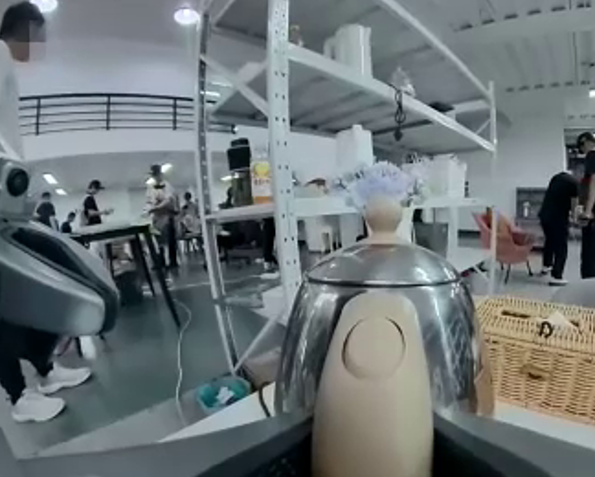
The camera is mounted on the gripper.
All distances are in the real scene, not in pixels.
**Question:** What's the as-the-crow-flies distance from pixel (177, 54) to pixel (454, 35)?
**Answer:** It comes to 4769 millimetres.

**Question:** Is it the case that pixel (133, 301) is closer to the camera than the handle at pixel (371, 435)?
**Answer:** No.

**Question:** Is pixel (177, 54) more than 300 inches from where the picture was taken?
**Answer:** No.

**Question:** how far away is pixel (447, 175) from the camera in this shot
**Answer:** It's about 1363 millimetres away.

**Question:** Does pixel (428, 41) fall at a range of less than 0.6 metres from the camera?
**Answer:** No.

